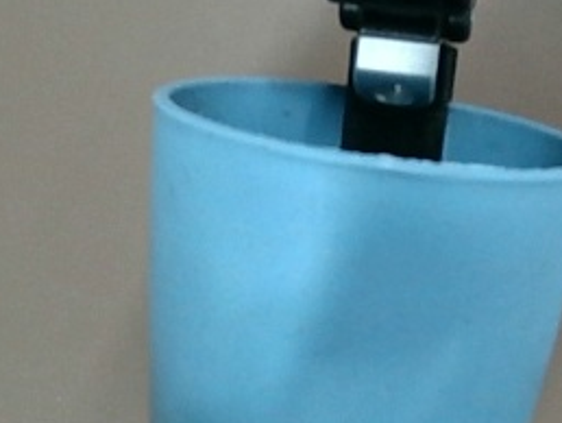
Is the camera closer to the spot at (308, 107) than to the spot at (510, 417)?
no

What depth would a depth sensor at the camera report for the spot at (491, 40)?
about 52.4 centimetres

Distance between the spot at (491, 40) and the spot at (530, 51) please
about 2.6 centimetres

Looking at this photo, would you say the spot at (88, 31) is nearer to the camera than the spot at (194, 94)?
no

how far away is the spot at (118, 138) from the spot at (88, 31)
about 7.0 centimetres

What depth does the camera see the spot at (530, 51) at?
about 52.2 centimetres

